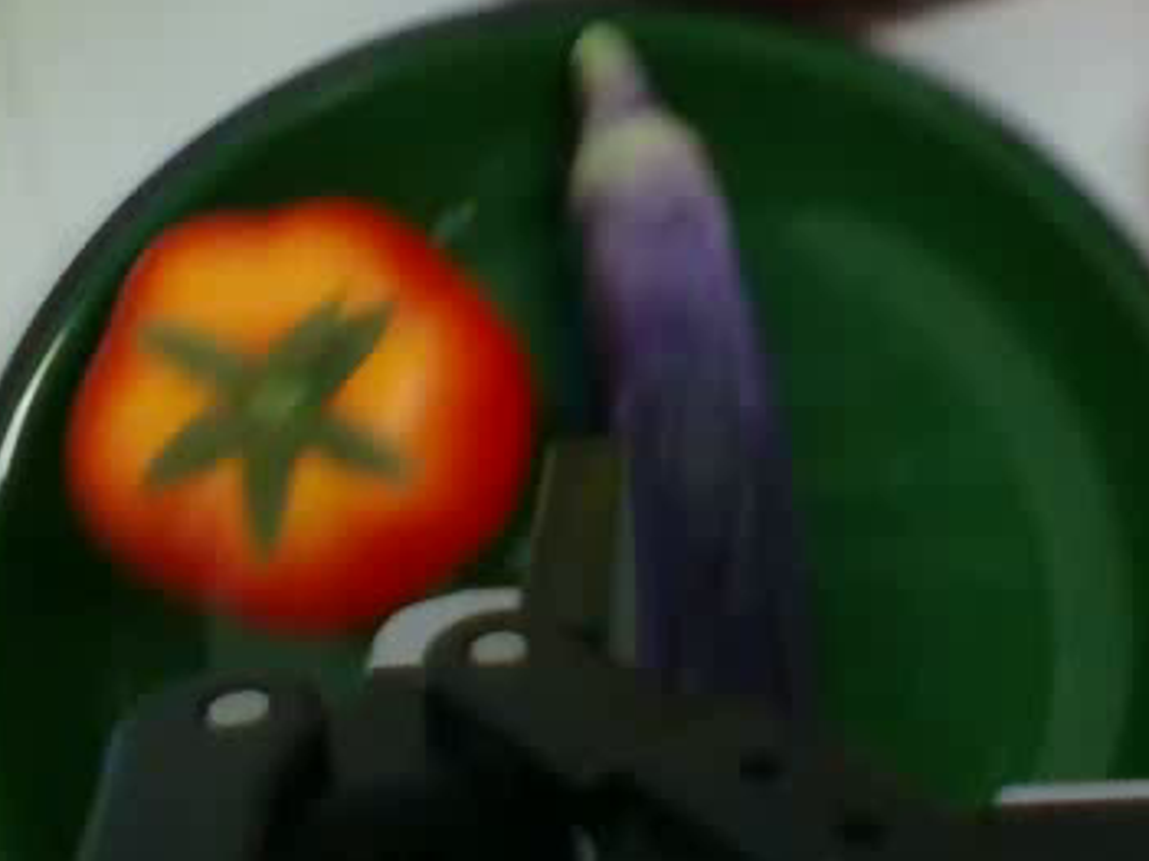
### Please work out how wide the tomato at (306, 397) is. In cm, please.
6.8

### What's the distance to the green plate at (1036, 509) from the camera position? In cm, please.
35.1

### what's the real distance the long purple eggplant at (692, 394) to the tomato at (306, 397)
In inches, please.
2.4

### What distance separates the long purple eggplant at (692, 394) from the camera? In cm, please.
32.2

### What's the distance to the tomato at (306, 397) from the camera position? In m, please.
0.301

